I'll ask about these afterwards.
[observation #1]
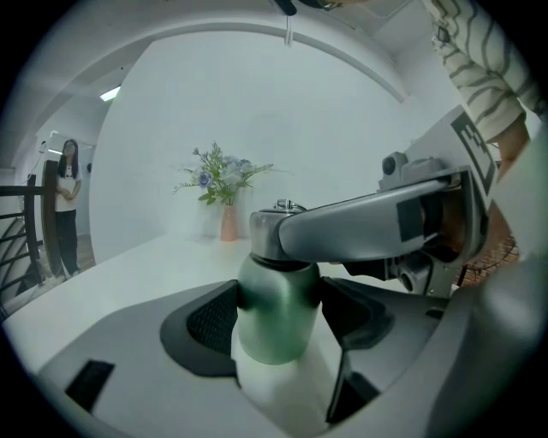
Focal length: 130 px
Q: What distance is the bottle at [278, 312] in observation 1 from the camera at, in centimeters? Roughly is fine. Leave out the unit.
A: 7
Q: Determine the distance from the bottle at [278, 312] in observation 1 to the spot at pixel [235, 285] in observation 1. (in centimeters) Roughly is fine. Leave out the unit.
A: 3
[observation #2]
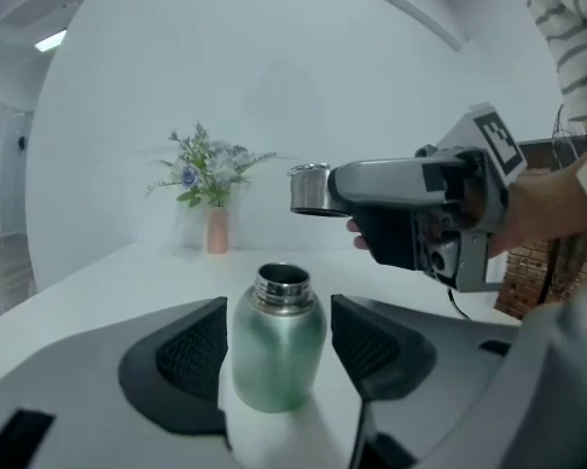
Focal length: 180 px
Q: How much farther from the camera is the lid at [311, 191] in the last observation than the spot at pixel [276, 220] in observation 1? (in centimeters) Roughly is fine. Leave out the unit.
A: 6
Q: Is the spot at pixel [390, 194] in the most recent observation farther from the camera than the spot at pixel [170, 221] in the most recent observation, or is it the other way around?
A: spot at pixel [170, 221] in the most recent observation
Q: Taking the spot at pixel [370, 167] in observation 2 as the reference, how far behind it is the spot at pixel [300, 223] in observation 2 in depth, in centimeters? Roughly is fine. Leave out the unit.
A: 46
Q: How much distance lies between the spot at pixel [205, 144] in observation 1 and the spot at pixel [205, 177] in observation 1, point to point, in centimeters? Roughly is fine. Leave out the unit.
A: 27
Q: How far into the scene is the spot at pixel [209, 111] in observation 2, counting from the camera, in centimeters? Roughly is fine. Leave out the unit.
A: 42
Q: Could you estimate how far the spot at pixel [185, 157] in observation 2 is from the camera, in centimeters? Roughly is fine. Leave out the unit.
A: 35
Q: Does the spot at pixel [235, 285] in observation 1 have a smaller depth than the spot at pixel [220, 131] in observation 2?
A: Yes.
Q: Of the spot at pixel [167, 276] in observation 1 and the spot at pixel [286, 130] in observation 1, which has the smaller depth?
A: spot at pixel [167, 276] in observation 1
